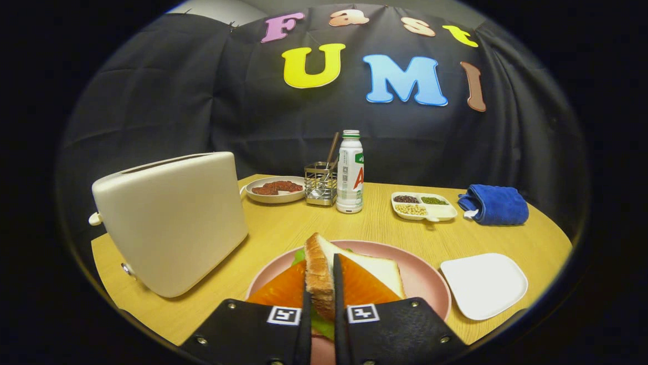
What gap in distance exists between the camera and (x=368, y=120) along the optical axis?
2.261 feet

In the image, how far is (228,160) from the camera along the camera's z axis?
230mm

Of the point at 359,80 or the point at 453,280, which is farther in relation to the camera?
the point at 359,80

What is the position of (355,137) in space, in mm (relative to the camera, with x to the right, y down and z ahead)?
(68, -111, 374)

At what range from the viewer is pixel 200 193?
0.181m

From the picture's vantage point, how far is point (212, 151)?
2.964 feet

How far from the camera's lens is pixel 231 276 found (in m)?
0.189

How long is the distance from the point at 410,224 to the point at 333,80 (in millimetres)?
722

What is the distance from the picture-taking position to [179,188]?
0.149 meters

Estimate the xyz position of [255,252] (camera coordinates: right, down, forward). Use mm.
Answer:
(-108, 126, 251)

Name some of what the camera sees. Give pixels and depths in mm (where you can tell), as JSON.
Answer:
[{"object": "pink plate", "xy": [427, 275], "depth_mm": 171}, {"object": "white bottle", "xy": [350, 173], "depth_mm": 385}, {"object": "wire utensil holder", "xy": [320, 183]}, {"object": "cream toaster", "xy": [173, 219], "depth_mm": 139}, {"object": "folded blue cloth", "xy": [493, 204]}]

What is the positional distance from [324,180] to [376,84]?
0.559 m

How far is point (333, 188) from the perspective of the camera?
457 mm

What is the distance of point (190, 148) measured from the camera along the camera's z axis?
758 mm

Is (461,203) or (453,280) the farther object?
(461,203)

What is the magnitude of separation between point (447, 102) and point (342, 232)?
0.753 meters

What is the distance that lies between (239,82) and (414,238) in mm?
1087

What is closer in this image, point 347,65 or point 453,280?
point 453,280
